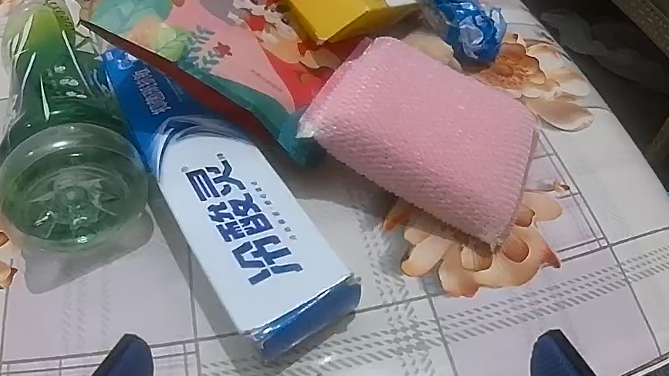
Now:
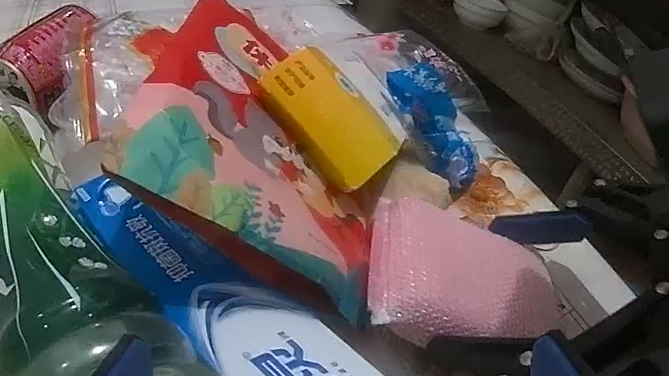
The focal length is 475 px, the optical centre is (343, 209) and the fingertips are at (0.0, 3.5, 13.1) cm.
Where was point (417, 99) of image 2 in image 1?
out of view
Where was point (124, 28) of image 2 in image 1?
out of view
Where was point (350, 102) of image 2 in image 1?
out of view
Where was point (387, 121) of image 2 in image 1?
out of view
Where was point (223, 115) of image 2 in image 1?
out of view
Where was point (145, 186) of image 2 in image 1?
[109, 30]
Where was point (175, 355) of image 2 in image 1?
[122, 163]
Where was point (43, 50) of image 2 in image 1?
out of view
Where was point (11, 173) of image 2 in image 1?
[43, 41]
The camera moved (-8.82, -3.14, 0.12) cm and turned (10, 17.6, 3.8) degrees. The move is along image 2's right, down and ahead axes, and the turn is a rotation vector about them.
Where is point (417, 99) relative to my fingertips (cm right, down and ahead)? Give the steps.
Same point in image 1: out of view, so can't triangulate
Estimated depth ≈ 28.0 cm
Right of the camera ≈ 4.5 cm
Down from the camera ≈ -6.7 cm
Offset = (right, down, depth) - fingertips = (4.5, -6.7, 28.0) - (0.0, 3.5, 13.1) = (4.5, -10.2, 14.9) cm
Would the fingertips close on that exact spot? no
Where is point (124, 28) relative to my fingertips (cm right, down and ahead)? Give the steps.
Same point in image 1: out of view, so can't triangulate
Estimated depth ≈ 24.4 cm
Right of the camera ≈ -12.9 cm
Down from the camera ≈ -10.7 cm
Offset = (right, down, depth) - fingertips = (-12.9, -10.7, 24.4) - (0.0, 3.5, 13.1) = (-12.9, -14.2, 11.3) cm
Would the fingertips close on that exact spot? no
